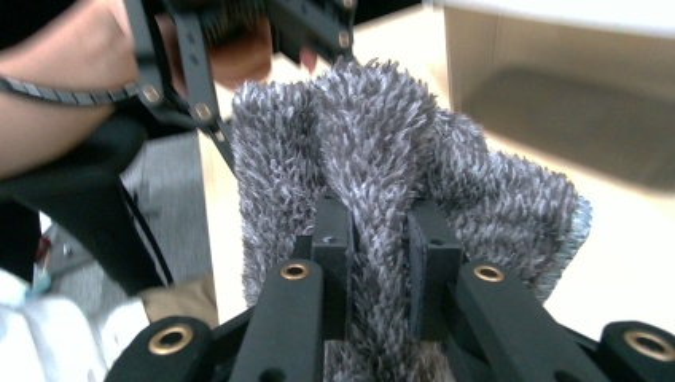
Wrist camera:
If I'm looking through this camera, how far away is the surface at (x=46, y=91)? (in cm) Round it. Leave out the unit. 26
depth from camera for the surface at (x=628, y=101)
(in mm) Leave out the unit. 317
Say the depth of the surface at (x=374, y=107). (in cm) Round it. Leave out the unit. 8
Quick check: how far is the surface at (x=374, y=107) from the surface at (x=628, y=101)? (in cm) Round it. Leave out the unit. 36
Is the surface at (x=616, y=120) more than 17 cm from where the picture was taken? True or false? True.
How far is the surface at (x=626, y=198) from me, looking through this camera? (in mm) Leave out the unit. 253
